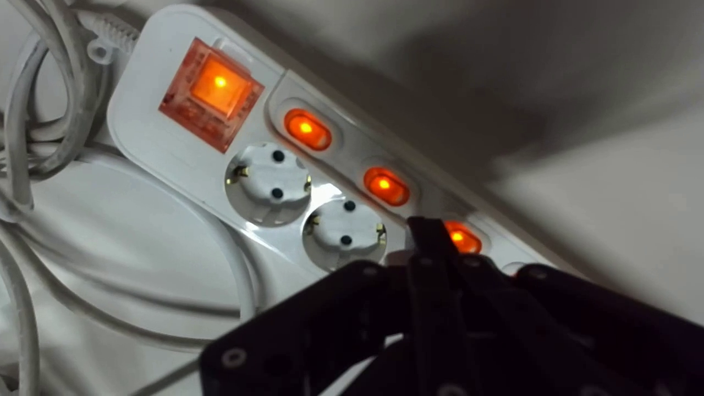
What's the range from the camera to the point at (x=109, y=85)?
20.1 cm

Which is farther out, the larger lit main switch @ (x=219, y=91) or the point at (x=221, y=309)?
the point at (x=221, y=309)

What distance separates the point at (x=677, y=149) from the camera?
19.6 cm

